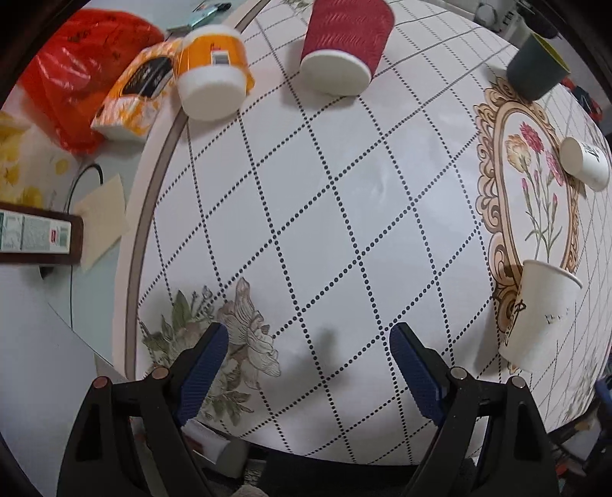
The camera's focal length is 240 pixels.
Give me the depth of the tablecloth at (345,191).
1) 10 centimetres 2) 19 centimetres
2

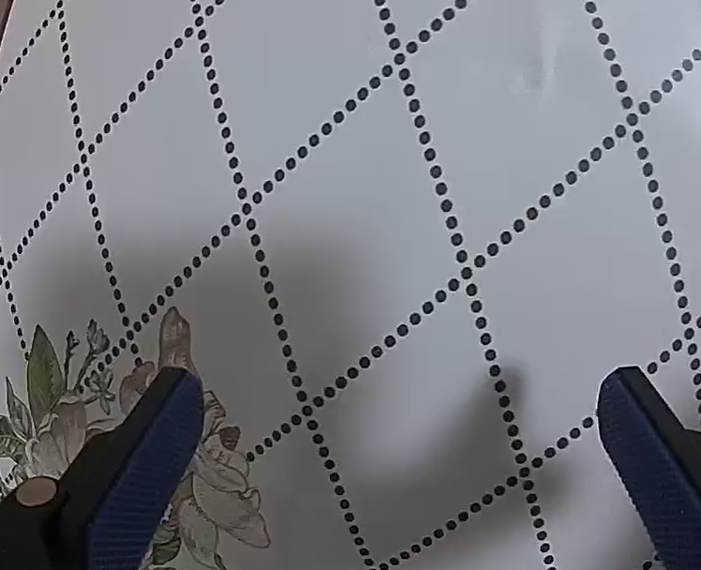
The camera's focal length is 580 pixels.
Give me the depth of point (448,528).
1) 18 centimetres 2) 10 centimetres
1

